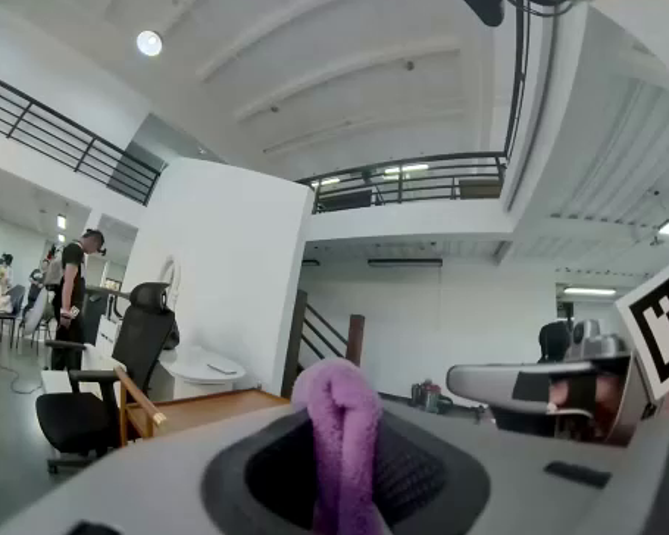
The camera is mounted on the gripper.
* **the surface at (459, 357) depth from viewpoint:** 3.02 m
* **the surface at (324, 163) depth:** 6.21 m
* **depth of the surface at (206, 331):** 1.54 m
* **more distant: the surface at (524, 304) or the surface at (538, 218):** the surface at (524, 304)
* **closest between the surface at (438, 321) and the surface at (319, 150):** the surface at (438, 321)
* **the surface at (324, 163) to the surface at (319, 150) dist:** 0.49 m
